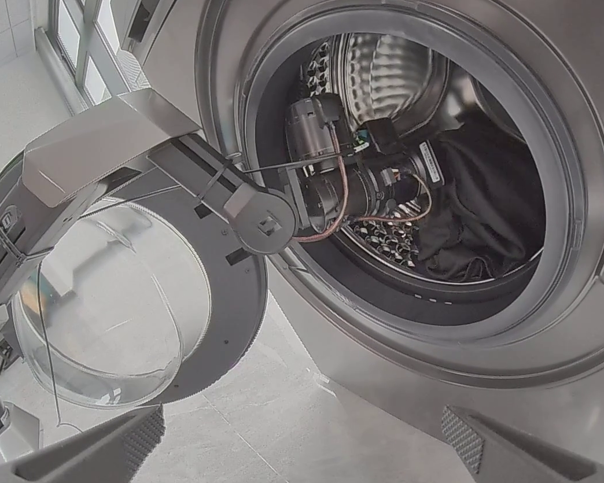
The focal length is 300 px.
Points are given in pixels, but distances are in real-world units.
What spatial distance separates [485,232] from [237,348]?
15.15 inches

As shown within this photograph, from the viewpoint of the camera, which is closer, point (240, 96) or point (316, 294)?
point (240, 96)

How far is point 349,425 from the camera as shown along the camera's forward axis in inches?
21.43

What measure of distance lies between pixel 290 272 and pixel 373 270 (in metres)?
0.13

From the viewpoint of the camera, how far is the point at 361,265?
40.1 cm

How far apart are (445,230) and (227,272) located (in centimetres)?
29.4

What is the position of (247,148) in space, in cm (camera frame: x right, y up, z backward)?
(-6.0, 10.2, -32.2)

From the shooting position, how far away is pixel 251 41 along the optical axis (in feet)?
0.74

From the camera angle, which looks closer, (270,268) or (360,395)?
(270,268)

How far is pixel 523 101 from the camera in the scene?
0.413ft

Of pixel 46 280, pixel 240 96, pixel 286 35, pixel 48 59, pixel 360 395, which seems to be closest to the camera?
pixel 286 35

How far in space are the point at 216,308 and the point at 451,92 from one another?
0.46 m

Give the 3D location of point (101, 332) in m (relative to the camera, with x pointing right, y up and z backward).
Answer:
(-0.290, -0.129, -0.371)

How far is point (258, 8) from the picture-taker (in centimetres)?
19.9

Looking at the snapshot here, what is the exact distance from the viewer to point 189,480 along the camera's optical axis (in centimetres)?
54.6

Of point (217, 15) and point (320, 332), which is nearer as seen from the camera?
point (217, 15)

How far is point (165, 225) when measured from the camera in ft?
1.17

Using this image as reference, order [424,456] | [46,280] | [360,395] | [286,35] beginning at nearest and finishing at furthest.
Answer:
[286,35], [46,280], [424,456], [360,395]

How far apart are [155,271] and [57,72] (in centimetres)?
416.9

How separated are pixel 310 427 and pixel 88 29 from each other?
10.368ft

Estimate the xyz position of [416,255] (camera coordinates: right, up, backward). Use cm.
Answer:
(16.1, -1.9, -40.8)

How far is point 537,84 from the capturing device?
0.383 feet

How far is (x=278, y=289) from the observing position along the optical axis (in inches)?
20.22
